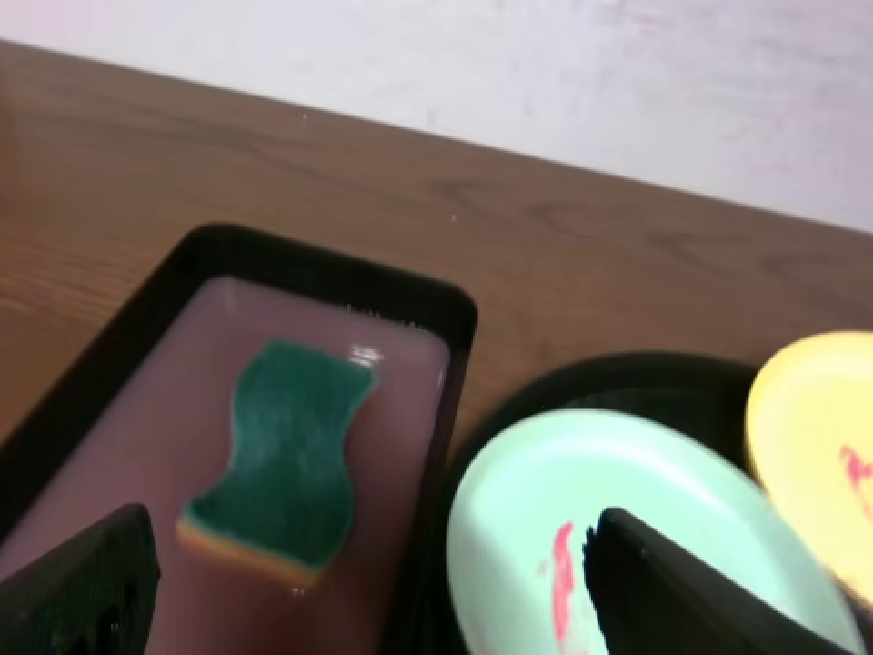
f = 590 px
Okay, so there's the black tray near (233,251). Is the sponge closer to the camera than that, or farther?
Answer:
closer
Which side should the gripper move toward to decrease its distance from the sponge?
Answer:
left
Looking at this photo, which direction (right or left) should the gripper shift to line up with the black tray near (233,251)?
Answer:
left
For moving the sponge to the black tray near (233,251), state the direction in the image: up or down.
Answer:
up
